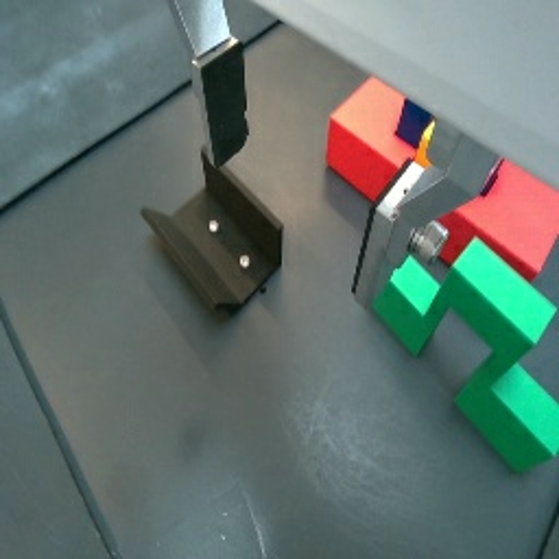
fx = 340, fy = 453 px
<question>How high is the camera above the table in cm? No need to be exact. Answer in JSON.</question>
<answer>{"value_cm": 29}</answer>
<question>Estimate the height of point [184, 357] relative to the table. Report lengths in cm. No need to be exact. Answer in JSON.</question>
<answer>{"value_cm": 0}</answer>
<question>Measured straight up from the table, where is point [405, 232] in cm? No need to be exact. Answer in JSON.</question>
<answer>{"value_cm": 21}</answer>
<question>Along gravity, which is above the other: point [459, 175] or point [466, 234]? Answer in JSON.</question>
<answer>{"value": "point [459, 175]"}</answer>
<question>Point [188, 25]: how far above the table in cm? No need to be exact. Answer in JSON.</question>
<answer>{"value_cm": 22}</answer>
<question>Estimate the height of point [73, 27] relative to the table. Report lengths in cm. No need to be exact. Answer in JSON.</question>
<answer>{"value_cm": 7}</answer>
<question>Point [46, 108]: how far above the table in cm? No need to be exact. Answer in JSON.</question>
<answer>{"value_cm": 4}</answer>
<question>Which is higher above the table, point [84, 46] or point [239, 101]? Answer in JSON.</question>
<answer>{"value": "point [239, 101]"}</answer>
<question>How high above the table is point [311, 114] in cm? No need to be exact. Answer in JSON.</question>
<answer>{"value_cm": 0}</answer>
